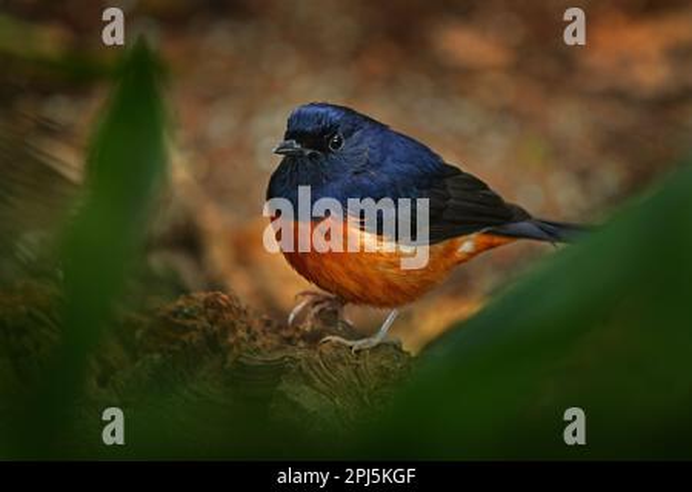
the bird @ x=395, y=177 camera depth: 56 centimetres
